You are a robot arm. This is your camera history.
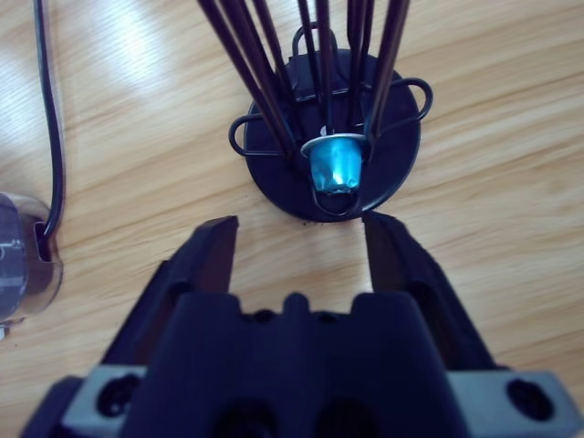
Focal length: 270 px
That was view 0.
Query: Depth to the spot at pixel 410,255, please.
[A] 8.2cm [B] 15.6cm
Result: A
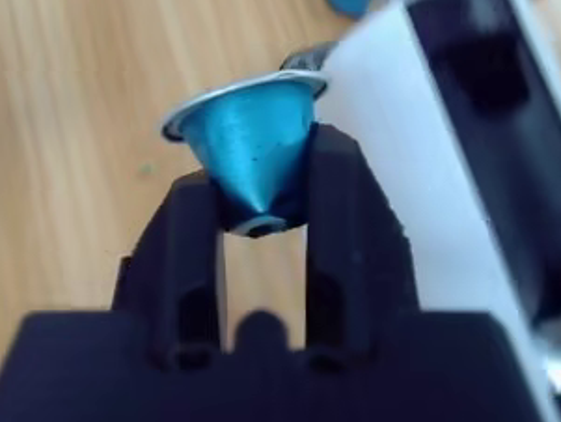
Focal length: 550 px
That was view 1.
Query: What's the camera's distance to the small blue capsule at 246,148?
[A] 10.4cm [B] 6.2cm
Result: A
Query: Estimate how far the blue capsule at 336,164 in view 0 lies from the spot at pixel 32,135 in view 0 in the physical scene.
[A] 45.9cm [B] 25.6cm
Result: B
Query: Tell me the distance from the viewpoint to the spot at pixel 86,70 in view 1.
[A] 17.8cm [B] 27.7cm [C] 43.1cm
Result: C
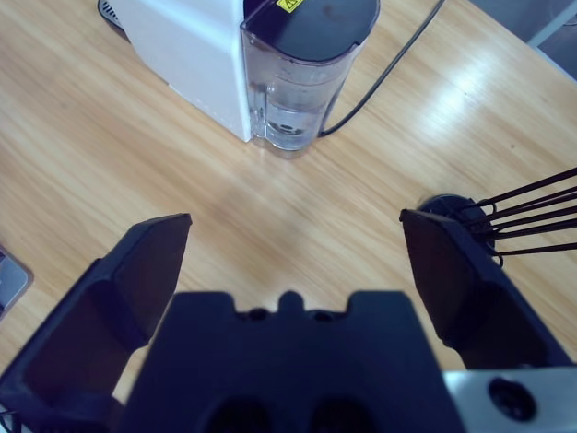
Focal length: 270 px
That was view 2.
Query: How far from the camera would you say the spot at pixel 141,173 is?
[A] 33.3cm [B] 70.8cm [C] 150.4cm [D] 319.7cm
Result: A
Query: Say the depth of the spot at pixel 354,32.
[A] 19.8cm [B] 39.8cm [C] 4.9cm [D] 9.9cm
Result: A
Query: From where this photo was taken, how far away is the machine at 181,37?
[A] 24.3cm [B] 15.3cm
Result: A
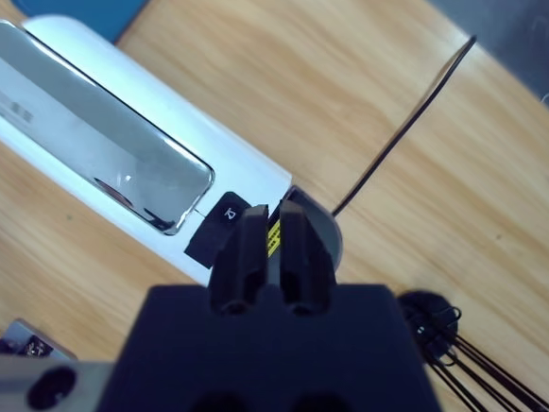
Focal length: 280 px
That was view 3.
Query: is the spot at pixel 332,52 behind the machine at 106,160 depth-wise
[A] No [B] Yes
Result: B
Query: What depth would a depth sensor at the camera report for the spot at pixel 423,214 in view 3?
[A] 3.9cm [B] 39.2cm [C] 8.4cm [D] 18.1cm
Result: B
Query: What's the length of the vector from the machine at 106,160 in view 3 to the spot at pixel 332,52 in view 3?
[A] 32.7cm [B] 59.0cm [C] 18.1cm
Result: A
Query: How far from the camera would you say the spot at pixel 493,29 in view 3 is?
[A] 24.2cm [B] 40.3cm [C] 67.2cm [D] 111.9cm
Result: D
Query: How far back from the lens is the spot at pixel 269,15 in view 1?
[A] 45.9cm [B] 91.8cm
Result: A
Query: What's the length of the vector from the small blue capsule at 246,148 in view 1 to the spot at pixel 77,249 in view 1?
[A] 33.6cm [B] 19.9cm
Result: A
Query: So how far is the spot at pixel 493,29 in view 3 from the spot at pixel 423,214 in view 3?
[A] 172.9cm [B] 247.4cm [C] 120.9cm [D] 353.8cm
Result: C
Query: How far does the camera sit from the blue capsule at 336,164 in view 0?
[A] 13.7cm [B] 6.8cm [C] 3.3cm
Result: A
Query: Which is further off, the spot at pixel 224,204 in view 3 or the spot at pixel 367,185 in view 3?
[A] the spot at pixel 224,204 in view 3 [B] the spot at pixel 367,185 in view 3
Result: B
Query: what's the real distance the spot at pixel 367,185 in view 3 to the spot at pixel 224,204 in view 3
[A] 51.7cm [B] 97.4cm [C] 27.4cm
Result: C
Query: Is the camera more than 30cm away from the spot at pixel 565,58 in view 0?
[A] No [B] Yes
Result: A
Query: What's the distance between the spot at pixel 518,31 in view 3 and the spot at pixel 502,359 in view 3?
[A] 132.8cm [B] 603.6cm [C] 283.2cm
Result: A
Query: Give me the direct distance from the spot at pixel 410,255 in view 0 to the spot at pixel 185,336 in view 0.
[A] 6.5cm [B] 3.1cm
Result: A
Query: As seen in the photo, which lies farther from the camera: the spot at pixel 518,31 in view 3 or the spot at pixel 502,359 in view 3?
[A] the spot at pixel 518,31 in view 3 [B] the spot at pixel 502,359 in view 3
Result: A
